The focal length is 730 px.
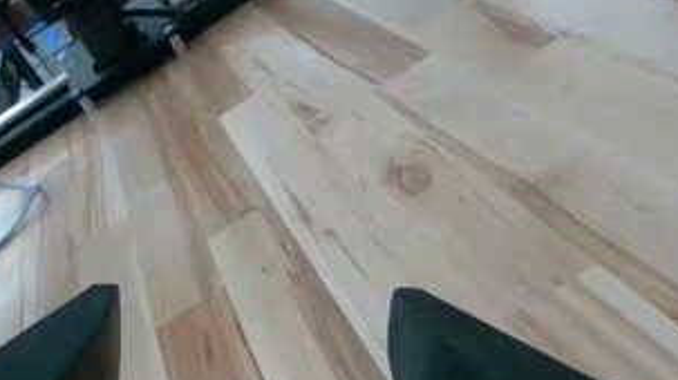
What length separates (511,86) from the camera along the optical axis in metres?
0.407

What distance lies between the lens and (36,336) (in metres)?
0.081

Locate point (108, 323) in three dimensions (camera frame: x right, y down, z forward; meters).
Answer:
(-0.030, 0.017, 0.091)

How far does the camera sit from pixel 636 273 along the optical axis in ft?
0.919

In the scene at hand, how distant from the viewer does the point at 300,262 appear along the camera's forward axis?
365 mm

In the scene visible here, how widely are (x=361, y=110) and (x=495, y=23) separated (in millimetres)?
96

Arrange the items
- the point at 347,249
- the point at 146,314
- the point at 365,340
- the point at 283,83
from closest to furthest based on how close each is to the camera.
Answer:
1. the point at 365,340
2. the point at 347,249
3. the point at 146,314
4. the point at 283,83

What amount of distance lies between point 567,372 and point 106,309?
55 millimetres

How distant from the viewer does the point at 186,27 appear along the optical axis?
2.339 feet

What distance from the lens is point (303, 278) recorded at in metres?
0.355

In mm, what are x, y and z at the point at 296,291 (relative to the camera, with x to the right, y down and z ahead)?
(-21, 49, 350)

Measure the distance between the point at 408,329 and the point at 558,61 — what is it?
0.332m

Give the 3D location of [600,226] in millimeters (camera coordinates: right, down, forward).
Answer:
(98, 15, 304)

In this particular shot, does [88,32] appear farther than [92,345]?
Yes

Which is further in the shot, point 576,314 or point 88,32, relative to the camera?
point 88,32

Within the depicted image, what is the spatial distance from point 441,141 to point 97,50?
43.2 cm

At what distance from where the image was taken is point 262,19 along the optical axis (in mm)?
667

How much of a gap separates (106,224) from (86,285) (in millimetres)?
64

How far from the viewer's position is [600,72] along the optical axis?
38.2cm

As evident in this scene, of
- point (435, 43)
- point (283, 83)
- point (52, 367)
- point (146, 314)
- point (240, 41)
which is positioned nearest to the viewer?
point (52, 367)

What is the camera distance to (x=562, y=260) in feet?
0.980

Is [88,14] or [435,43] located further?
[88,14]

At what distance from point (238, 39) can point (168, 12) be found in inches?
4.24
